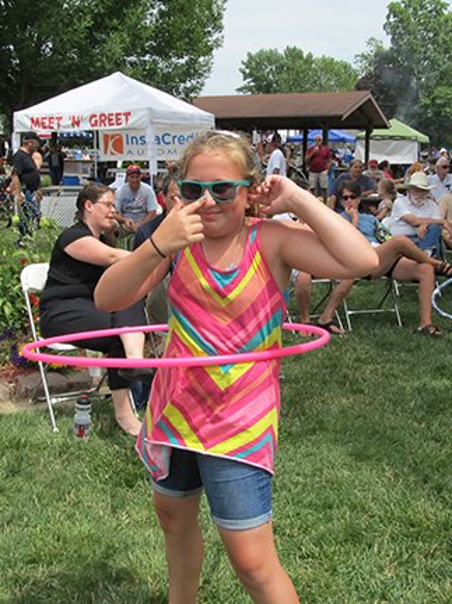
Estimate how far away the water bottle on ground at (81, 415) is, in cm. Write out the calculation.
Opposite edges: (83, 394), (81, 440)
True span ≈ 30.8 cm
Span in the image = √((83 - 81)² + (440 - 394)²) = 46 px
Focal length ≈ 680 px
Depth = focal length × true span / span in the image = 680 × 30.8 / 46 = 455.3 cm
